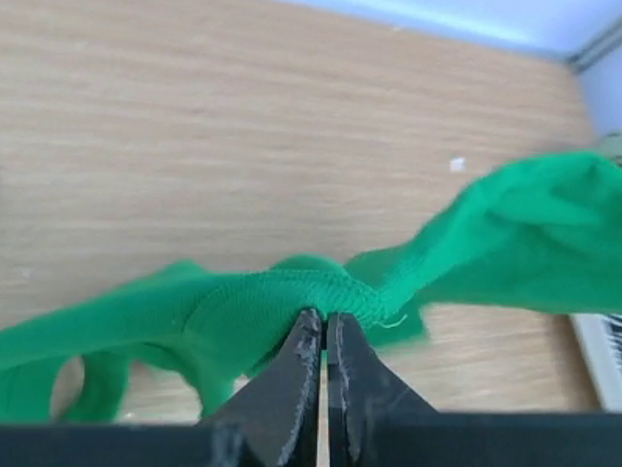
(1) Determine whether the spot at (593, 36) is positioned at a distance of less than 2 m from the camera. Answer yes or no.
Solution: yes
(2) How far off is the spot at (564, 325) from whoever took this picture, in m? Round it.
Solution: 0.69 m, roughly.
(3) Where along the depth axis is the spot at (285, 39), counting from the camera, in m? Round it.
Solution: Maybe 0.66 m.
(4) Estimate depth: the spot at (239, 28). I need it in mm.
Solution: I'd estimate 640 mm.
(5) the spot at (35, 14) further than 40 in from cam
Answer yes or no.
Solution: no
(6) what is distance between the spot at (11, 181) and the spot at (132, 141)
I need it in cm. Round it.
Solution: Just about 10 cm.
